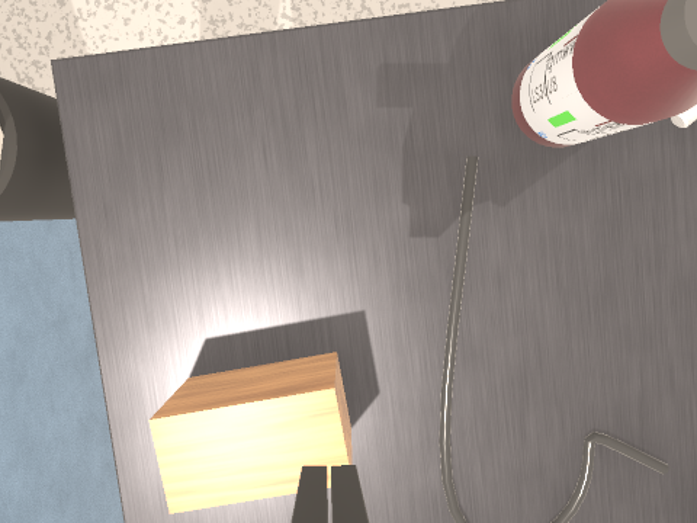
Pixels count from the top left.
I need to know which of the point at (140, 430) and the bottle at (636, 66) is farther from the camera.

the point at (140, 430)

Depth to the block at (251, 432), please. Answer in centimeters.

approximately 25.9cm

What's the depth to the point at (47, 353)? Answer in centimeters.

approximately 70.6cm

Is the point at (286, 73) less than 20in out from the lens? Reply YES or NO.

YES

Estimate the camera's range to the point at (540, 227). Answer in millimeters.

approximately 316mm

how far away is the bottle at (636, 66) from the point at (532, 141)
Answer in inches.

approximately 4.5in

